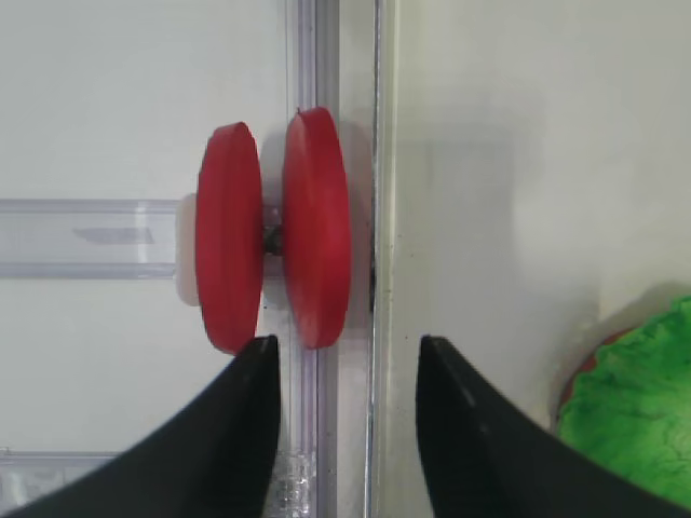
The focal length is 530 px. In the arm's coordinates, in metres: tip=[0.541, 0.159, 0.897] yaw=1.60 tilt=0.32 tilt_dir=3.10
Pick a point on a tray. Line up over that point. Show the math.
Tray: at (380, 325)
Going straight down, the gripper lands at: (345, 318)
Gap right in the image ≈ 0.017 m
Gap up in the image ≈ -0.019 m
Image right, in the arm's axes = (cos(yaw), sin(yaw)) = (cos(1.60), sin(1.60)) = (-0.029, 1.000)
Image up, in the arm's axes = (-sin(yaw), cos(yaw)) = (-1.000, -0.029)
Move = gap right × image right + gap up × image up = 0.017 × (-0.029, 1.000) + (-0.019) × (-1.000, -0.029) = (0.019, 0.018) m
Goal = tip + move = (0.541, 0.159) + (0.019, 0.018) = (0.560, 0.177) m
Distance to move = √(0.019² + 0.018²) = 0.026 m
Lined up to begin with (within 0.02 m)? 0.026 ≥ 0.02, so no
